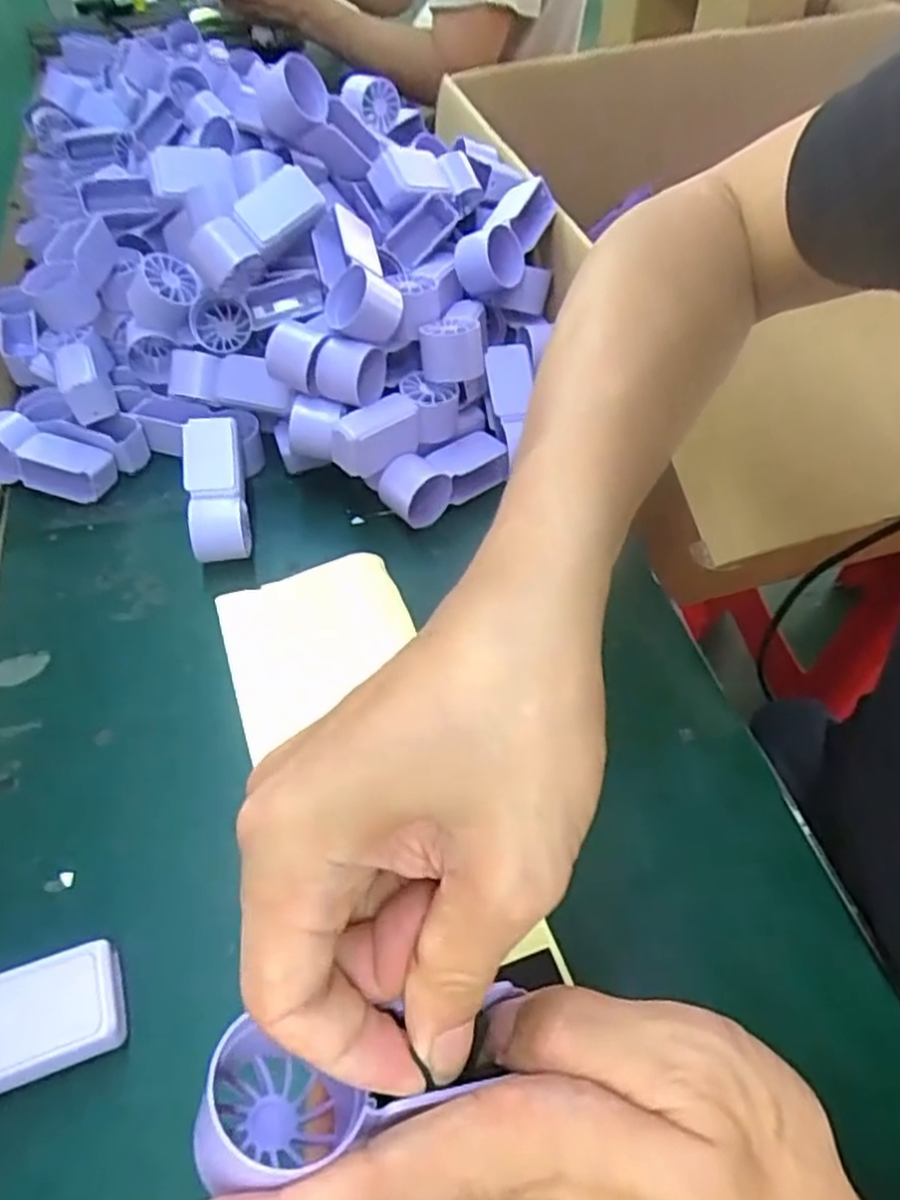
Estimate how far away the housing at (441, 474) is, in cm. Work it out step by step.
Endpoints: (387, 508), (499, 440)
Actual size ≈ 8.7 cm
Size in pixels = √((499 - 387)² + (508 - 440)²) = 131 px
Focal length ≈ 740 px
Distance from the camera = focal length · actual size / size in pixels = 740 · 8.7 / 131 = 49.1 cm
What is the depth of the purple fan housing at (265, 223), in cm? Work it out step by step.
Endpoints: (200, 276), (319, 190)
Actual size ≈ 9.1 cm
Size in pixels = √((319 - 200)² + (276 - 190)²) = 147 px
Distance from the camera = focal length · actual size / size in pixels = 740 · 9.1 / 147 = 45.8 cm
